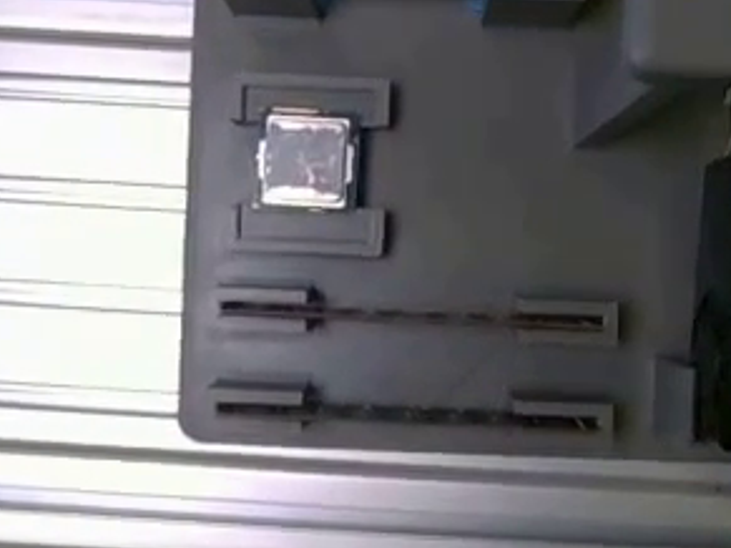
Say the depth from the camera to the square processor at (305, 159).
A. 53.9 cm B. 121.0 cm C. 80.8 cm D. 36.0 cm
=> D.
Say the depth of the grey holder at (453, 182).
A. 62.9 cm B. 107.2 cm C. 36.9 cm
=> C.
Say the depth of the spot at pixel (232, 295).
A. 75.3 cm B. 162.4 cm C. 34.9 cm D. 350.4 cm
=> C.
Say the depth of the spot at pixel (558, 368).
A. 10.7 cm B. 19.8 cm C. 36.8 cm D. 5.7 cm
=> C.
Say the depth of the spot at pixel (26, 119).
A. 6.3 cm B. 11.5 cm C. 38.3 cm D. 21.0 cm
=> C.
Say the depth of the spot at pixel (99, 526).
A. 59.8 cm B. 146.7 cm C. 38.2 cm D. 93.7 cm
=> C.
